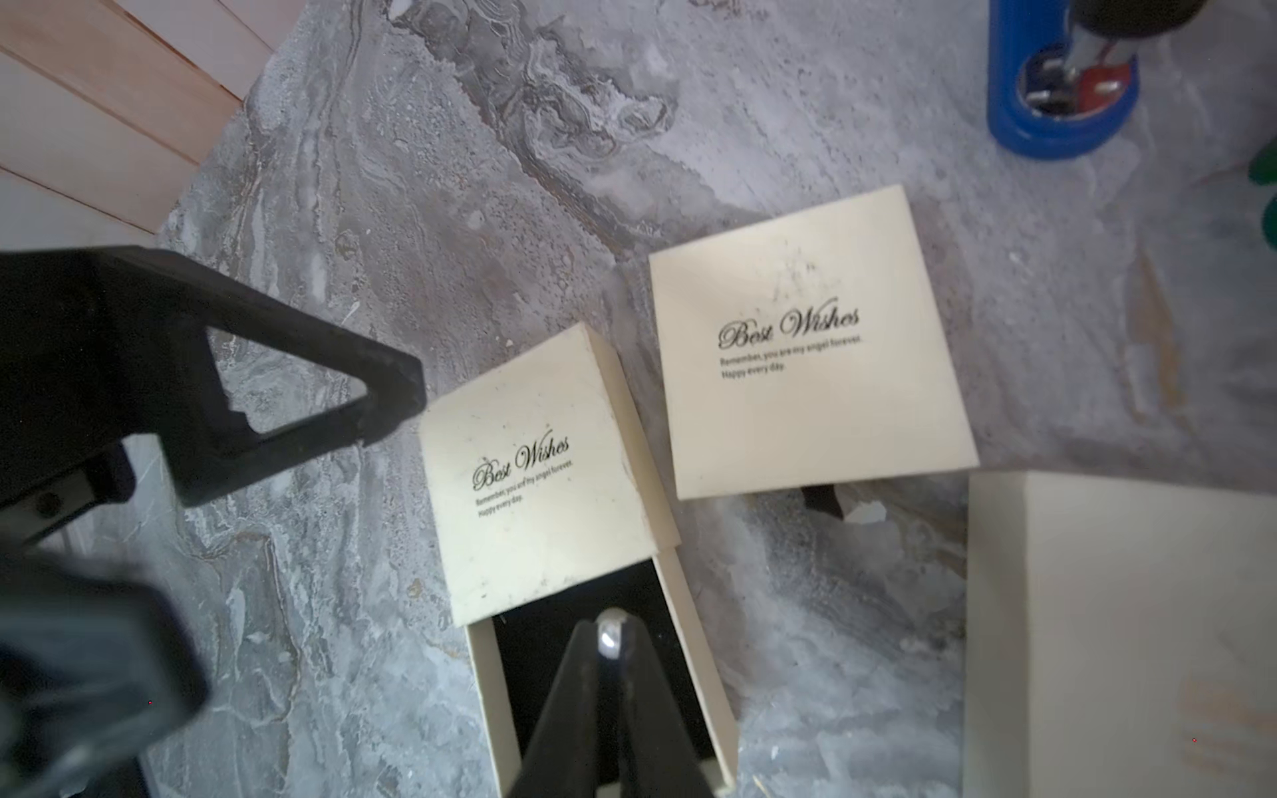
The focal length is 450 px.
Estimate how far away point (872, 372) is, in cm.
12.6
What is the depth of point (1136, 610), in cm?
10.1
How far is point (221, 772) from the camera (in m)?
0.222
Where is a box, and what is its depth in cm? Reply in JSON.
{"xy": [805, 353], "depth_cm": 13.3}
